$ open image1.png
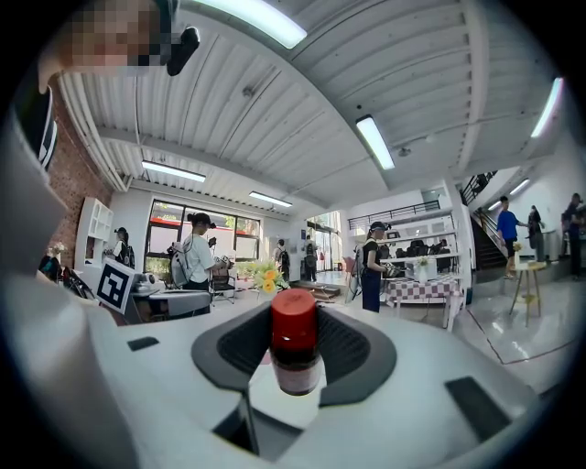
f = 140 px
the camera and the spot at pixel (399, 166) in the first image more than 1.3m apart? Yes
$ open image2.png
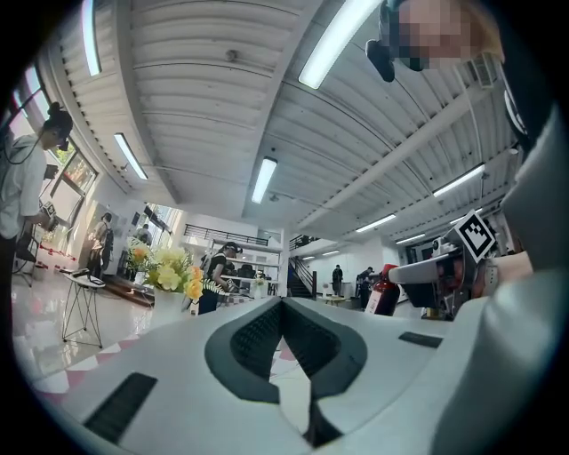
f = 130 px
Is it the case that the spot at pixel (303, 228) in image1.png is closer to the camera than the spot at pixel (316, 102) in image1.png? No
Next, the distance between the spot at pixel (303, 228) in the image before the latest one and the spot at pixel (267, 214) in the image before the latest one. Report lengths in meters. 1.57
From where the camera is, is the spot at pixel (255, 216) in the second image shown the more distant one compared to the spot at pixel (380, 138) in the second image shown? Yes
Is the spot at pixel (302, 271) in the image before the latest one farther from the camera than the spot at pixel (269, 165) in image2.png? Yes
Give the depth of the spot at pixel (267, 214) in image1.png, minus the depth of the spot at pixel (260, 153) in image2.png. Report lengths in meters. 2.90
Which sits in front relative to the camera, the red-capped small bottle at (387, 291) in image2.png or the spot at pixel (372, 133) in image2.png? red-capped small bottle at (387, 291) in image2.png
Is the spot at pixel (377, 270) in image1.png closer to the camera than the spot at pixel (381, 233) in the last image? Yes
